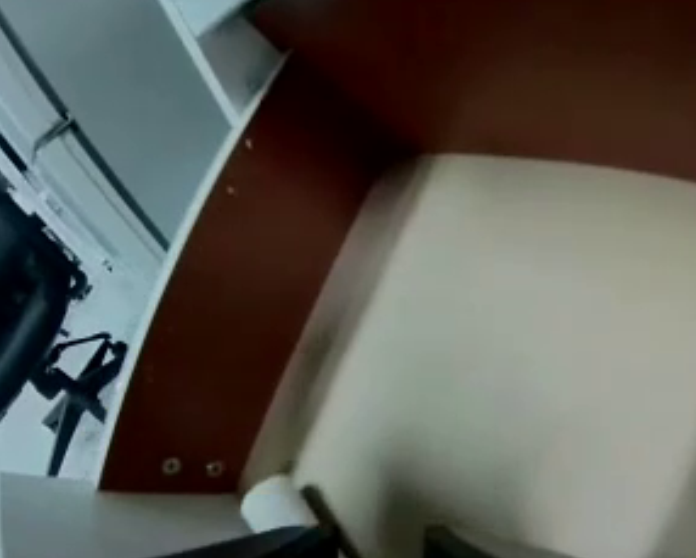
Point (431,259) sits 212 millimeters from the camera.
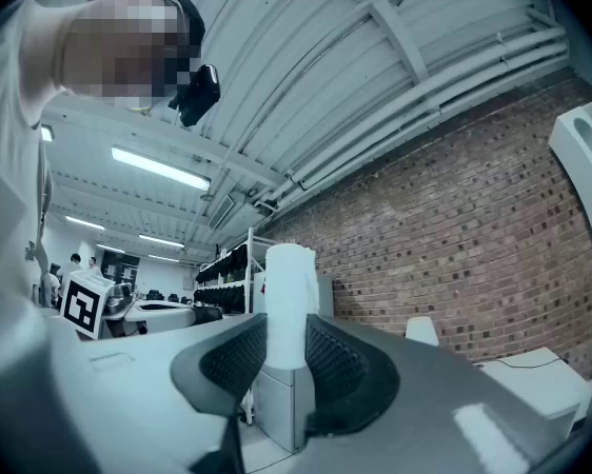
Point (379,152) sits 1330 millimeters from the camera.
